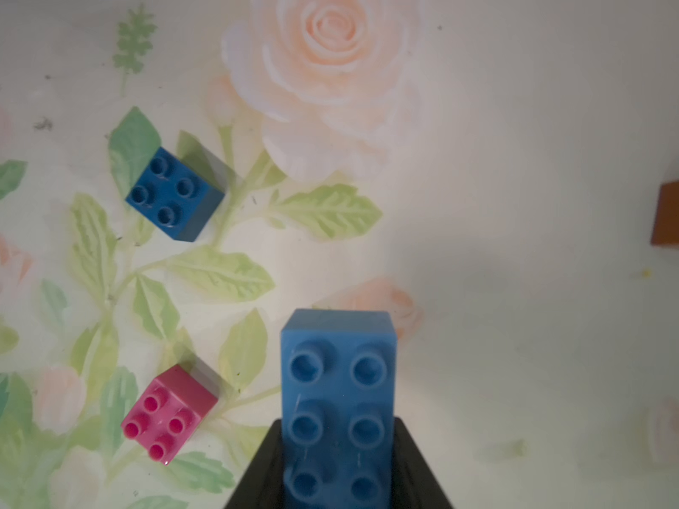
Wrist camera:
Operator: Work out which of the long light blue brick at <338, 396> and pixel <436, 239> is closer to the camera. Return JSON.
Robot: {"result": "long light blue brick at <338, 396>"}
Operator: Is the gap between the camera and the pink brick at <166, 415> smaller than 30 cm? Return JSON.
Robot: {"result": true}
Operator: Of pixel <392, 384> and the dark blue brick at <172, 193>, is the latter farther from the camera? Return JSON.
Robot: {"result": true}
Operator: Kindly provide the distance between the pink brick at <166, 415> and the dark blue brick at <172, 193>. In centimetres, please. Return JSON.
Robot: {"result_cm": 10.9}
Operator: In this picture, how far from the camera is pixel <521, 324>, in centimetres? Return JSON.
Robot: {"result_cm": 16.5}
